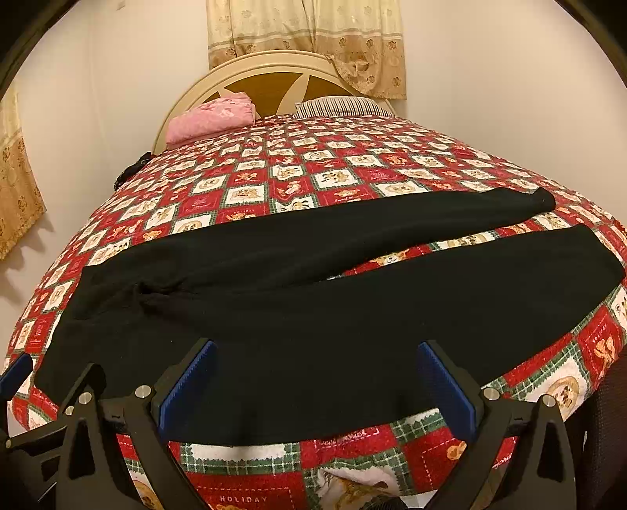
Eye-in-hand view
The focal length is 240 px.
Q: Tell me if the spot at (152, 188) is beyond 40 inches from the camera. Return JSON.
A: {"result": false}
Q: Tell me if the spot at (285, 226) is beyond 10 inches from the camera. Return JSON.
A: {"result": true}
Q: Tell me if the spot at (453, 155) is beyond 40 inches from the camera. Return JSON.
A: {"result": false}
